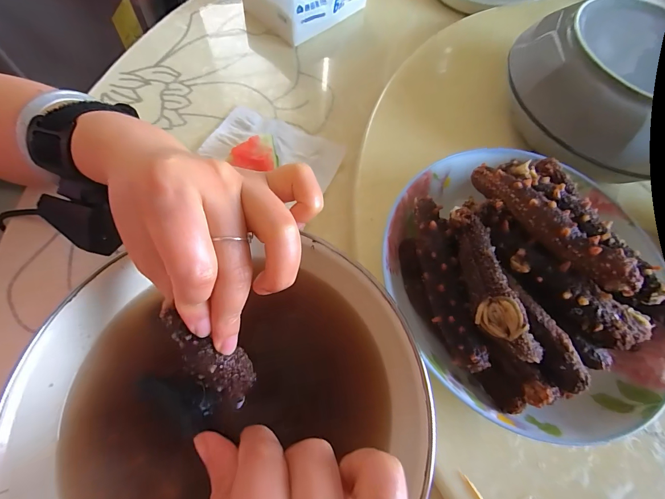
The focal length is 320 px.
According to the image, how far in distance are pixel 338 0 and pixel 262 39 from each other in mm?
100

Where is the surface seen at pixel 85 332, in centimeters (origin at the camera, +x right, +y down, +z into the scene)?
(-14.0, 4.7, 18.4)

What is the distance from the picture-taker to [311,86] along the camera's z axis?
0.359 meters

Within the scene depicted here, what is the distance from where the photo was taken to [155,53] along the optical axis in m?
0.361

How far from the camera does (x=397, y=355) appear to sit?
0.187 meters

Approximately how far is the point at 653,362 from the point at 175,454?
299 mm

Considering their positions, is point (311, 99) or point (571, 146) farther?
point (311, 99)

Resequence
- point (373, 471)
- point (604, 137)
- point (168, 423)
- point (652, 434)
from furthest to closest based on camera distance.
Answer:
1. point (604, 137)
2. point (652, 434)
3. point (168, 423)
4. point (373, 471)

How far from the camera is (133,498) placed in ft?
0.549

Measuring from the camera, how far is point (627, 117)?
23.2 cm

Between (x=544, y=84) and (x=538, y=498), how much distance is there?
11.33 inches

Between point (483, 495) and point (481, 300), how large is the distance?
0.117 metres

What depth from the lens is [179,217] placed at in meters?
0.132

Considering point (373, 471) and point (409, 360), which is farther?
point (409, 360)

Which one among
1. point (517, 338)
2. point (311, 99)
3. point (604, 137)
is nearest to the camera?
point (517, 338)

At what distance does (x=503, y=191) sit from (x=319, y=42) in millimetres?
328

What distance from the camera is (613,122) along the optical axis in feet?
0.774

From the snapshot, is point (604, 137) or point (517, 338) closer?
point (517, 338)

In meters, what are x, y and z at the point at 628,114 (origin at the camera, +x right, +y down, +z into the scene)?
(0.212, -0.097, 0.231)

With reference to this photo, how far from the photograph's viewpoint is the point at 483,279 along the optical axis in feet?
0.599

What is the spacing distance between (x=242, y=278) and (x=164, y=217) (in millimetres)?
42

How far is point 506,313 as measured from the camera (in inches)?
6.82

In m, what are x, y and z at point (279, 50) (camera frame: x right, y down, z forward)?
(-0.064, -0.243, 0.395)
